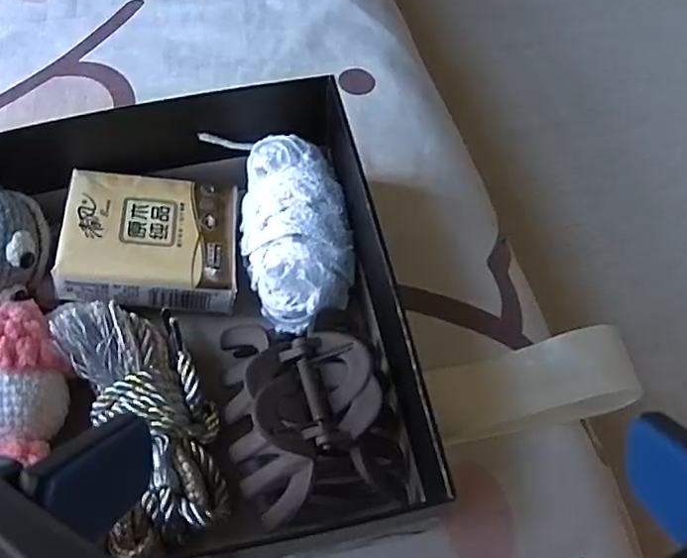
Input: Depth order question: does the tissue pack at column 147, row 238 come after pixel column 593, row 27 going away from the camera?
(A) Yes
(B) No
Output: B
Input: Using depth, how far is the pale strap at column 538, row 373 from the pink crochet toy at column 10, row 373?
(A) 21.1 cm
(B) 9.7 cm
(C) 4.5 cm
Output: A
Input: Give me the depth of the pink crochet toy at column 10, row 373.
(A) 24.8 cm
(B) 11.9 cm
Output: A
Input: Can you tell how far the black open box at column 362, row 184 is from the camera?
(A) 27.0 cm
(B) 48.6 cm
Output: A
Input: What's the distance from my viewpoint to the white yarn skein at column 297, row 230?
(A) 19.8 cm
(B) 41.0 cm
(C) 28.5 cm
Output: C
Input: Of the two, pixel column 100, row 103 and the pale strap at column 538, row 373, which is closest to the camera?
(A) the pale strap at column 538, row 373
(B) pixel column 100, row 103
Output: A
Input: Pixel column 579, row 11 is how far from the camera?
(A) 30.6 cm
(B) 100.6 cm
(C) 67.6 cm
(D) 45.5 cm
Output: C
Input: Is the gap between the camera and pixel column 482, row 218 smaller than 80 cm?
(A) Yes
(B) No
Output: A
